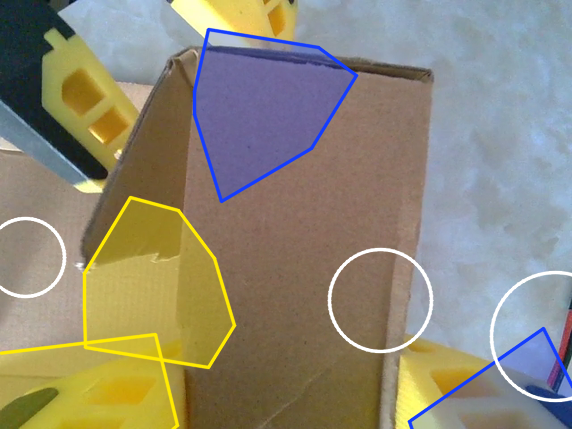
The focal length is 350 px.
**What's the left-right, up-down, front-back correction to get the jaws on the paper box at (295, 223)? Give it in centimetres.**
0.1cm right; 4.1cm up; 0.7cm back

